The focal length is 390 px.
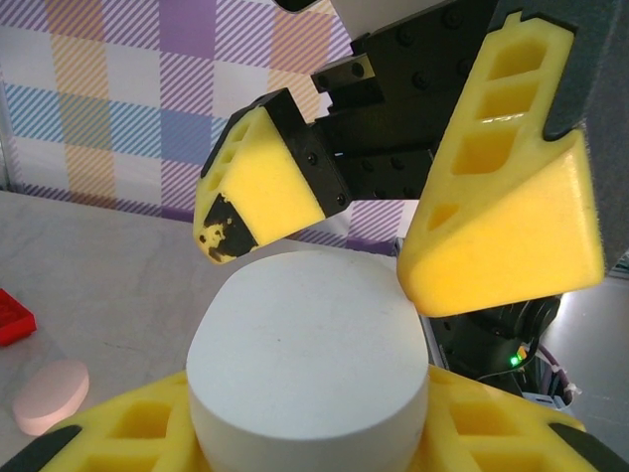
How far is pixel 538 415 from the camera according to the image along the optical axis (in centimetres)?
6.3

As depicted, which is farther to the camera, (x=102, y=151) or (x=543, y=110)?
(x=102, y=151)

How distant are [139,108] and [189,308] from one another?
38.9 cm

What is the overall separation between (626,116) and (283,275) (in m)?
0.07

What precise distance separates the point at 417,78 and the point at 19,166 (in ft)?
2.67

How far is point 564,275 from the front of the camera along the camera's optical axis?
0.07m

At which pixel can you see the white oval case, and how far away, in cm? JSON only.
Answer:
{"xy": [311, 346], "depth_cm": 6.0}

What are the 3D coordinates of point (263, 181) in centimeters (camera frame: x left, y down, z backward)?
(2.0, -2.2, -15.6)

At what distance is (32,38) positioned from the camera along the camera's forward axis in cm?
61.0

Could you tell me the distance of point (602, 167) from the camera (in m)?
0.07

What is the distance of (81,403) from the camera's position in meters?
0.32

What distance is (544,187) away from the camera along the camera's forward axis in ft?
0.21

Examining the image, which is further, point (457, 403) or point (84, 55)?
point (84, 55)

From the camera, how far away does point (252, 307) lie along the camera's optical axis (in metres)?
0.07

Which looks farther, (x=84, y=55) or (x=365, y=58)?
(x=84, y=55)

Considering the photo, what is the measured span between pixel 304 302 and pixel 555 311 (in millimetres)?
358

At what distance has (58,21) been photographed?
59.8cm

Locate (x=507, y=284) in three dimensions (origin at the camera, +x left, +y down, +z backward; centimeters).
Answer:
(-3.6, 0.9, -7.4)
